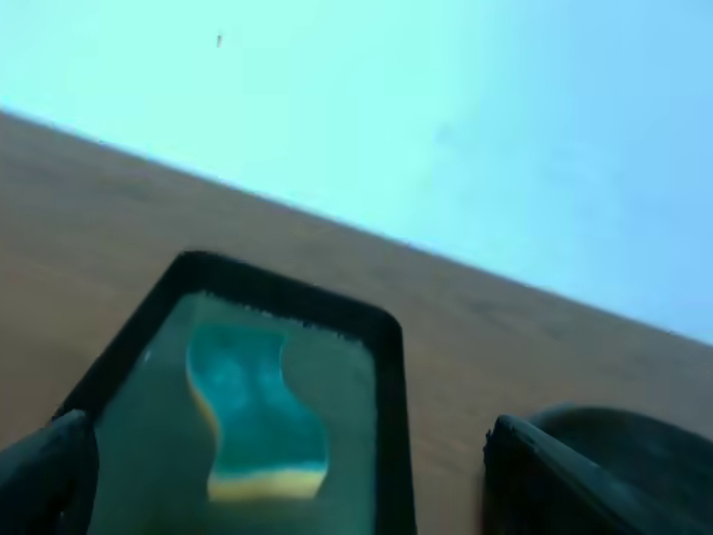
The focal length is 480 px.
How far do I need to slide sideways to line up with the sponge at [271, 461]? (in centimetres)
1.1 cm to the left
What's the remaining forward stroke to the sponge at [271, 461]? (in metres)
0.115 m
